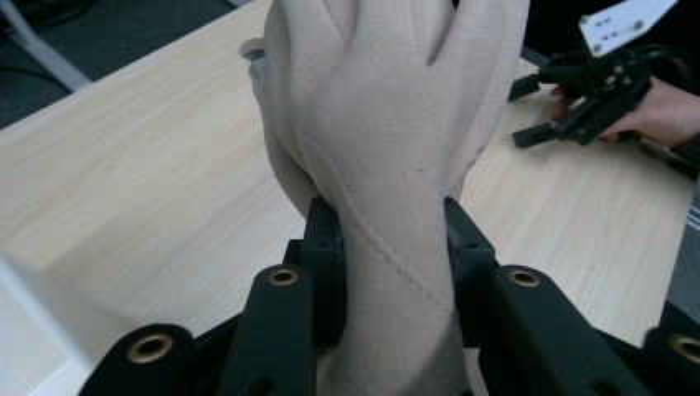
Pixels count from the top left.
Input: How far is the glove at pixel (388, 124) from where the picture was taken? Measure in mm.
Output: 88mm.
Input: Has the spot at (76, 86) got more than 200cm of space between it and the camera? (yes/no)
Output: No.
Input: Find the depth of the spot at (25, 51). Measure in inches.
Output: 49.6in.
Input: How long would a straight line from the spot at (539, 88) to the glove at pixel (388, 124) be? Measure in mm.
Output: 430mm.
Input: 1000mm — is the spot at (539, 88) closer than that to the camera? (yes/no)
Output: Yes.
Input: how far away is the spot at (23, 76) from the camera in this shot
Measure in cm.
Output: 120.8cm.
